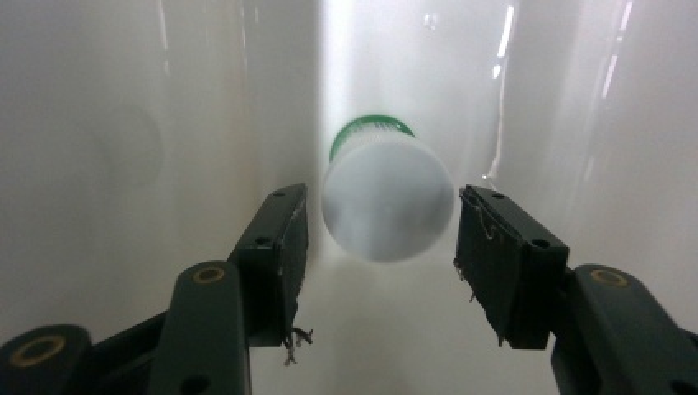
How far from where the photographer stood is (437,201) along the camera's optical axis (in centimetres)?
10.7

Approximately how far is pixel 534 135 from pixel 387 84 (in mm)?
69

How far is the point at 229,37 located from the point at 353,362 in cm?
18.1

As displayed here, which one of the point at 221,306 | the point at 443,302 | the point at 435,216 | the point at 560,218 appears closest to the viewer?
the point at 221,306

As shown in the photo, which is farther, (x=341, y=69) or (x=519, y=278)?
(x=341, y=69)

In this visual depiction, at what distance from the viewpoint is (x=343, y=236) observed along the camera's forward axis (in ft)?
0.379

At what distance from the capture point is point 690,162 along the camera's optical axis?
0.164 m

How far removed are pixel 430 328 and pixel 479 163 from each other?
0.097m

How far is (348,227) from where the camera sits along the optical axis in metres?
0.115

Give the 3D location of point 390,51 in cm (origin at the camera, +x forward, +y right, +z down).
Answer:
(14.6, 1.7, -5.9)

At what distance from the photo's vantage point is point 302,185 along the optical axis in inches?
4.74

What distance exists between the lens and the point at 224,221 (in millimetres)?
169

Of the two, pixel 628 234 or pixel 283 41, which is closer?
pixel 283 41

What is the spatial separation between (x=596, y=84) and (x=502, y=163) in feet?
0.161

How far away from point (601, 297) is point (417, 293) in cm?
13.4

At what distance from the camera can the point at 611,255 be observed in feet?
0.601

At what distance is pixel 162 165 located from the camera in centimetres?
15.5

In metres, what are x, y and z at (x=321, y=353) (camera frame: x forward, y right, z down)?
(0.206, -0.015, 0.090)

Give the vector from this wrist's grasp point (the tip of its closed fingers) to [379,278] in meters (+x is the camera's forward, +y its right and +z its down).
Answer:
(0.076, 0.007, 0.036)

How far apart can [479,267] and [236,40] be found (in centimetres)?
12.4

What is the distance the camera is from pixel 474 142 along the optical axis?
0.523 ft

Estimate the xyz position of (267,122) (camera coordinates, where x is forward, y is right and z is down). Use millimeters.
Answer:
(155, -35, -32)

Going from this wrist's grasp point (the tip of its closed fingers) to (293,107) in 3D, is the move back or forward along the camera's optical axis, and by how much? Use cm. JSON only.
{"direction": "forward", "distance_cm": 4.1}

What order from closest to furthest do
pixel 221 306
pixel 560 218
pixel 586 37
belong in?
pixel 221 306 < pixel 586 37 < pixel 560 218

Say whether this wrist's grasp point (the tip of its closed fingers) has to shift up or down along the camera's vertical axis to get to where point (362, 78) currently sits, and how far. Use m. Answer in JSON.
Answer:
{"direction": "up", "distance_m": 0.056}

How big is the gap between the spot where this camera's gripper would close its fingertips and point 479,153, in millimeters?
75

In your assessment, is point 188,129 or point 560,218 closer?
point 188,129
